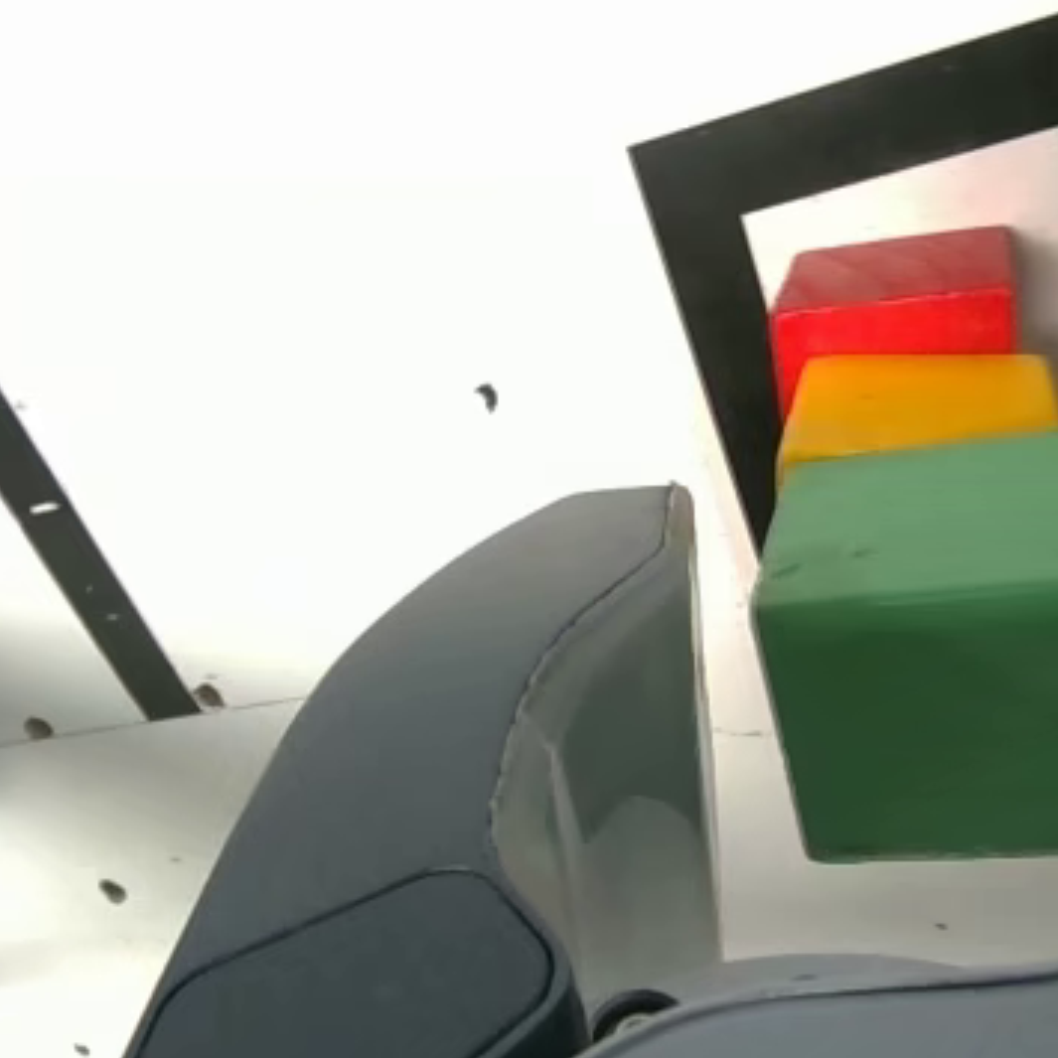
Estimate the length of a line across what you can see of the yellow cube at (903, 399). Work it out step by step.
Actual size ≈ 4.0 cm
Edges: (789, 421), (1050, 372)
Apparent size = √((1050 − 789)² + (421 − 372)²) = 266 px
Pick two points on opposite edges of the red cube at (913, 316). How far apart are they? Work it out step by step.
Actual size ≈ 4.0 cm
Edges: (773, 336), (1015, 302)
Apparent size = √((1015 − 773)² + (336 − 302)²) = 244 px
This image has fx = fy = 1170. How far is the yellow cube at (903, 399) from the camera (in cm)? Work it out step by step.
Distance = focal length × actual size / apparent size = 1170 × 4.0 / 266 = 17.6 cm
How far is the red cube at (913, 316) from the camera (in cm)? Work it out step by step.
Distance = focal length × actual size / apparent size = 1170 × 4.0 / 244 = 19.2 cm
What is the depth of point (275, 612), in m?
0.304
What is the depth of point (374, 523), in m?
0.283
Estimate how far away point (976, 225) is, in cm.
22.0
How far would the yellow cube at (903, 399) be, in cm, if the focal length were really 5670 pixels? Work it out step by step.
Distance = focal length × actual size / apparent size = 5670 × 4.0 / 266 = 85.3 cm
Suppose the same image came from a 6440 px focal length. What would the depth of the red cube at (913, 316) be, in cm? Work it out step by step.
Distance = focal length × actual size / apparent size = 6440 × 4.0 / 244 = 105.6 cm
